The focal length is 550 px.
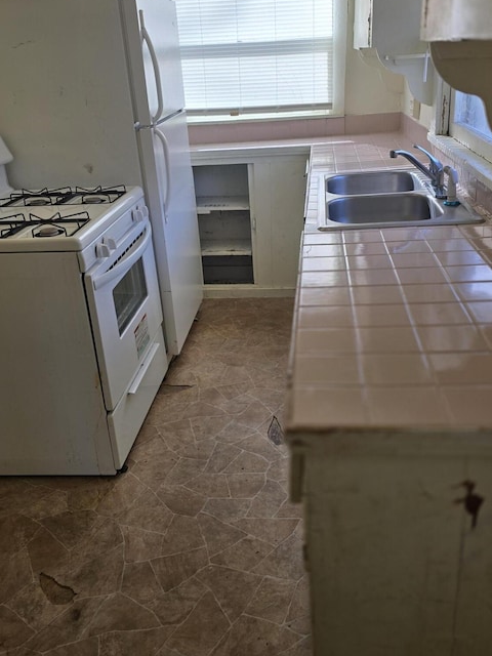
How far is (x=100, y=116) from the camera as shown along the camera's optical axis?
2.36 meters

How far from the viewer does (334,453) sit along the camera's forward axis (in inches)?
36.3

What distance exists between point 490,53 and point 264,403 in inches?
68.4

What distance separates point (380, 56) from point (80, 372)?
1655mm

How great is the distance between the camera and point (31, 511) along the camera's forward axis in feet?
6.77

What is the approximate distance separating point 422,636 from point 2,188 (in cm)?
232

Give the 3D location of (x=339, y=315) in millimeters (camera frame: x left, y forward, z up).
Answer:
(-208, 1232, 30)

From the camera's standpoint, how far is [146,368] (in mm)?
2436

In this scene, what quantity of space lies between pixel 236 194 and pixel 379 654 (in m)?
3.05

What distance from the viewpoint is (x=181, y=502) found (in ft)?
6.76

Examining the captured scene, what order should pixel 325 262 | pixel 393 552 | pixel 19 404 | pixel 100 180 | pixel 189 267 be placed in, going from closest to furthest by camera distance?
1. pixel 393 552
2. pixel 325 262
3. pixel 19 404
4. pixel 100 180
5. pixel 189 267

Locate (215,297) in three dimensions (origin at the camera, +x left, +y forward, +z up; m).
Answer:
(0.20, 3.72, 0.21)

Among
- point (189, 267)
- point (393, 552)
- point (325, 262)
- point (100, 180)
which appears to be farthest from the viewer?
point (189, 267)

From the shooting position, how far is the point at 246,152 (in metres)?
3.26

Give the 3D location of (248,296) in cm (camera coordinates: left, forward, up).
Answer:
(-2, 369, 21)

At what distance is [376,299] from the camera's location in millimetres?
1293

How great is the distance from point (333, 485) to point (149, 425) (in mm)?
1643

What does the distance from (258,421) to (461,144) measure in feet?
4.75

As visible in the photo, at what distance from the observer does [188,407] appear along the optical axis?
2.61 metres

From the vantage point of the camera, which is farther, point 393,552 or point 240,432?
point 240,432

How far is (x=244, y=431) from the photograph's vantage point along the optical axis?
2.42 meters

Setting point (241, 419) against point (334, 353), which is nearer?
point (334, 353)

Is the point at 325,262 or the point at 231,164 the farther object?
the point at 231,164
